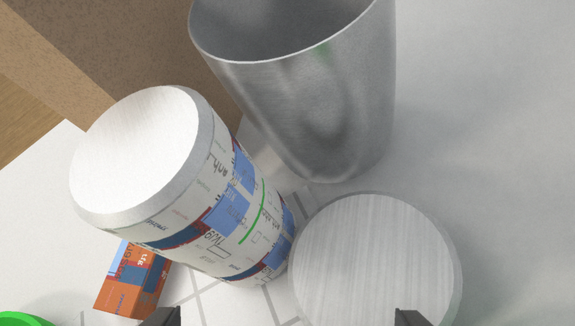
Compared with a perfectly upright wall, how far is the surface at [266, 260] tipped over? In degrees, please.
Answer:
0
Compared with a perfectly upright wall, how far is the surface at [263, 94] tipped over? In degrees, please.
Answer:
1
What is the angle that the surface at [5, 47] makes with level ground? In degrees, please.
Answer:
90
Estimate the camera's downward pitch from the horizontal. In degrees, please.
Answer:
55
